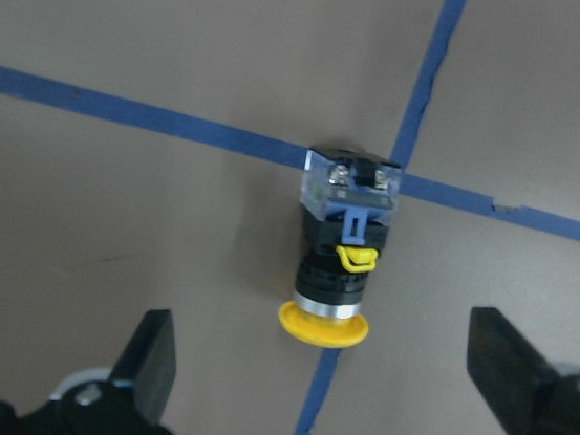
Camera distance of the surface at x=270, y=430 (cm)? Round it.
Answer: ~24 centimetres
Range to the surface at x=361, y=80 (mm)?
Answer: ~208 millimetres
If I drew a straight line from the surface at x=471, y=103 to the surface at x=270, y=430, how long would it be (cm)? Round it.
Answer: ~18 centimetres
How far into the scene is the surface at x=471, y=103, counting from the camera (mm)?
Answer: ~221 millimetres
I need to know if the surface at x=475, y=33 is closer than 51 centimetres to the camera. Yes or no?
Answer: Yes
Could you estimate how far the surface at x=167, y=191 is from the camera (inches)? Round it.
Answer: ~8 inches
